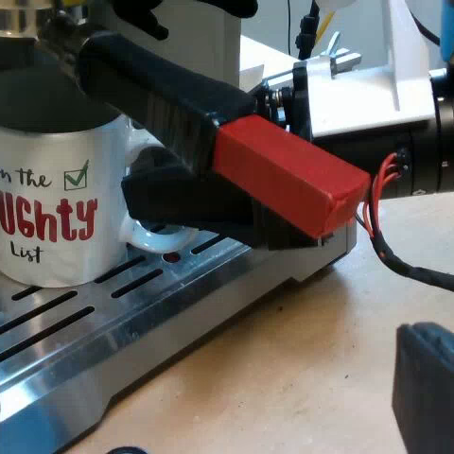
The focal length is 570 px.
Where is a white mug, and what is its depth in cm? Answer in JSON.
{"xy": [52, 150], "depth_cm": 26.1}
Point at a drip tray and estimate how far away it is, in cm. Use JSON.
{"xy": [71, 345], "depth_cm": 28.6}
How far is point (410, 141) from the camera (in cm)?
24.0
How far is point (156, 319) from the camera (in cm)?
30.9
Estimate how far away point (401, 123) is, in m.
0.236
